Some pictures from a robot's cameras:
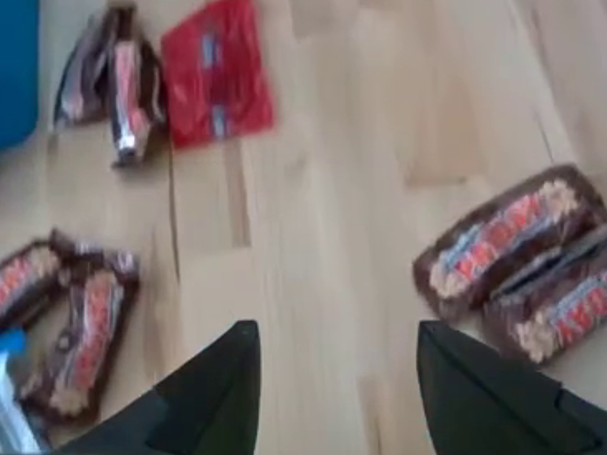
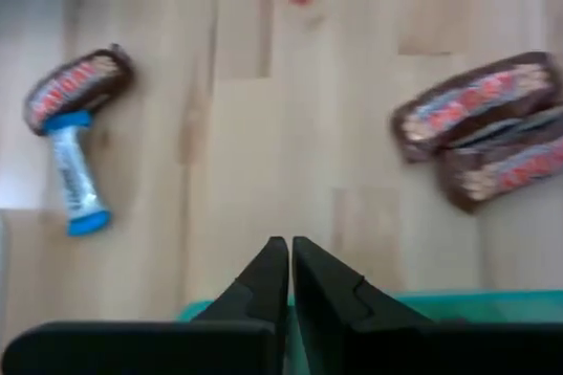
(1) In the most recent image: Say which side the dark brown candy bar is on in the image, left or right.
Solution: right
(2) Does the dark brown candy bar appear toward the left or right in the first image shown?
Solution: right
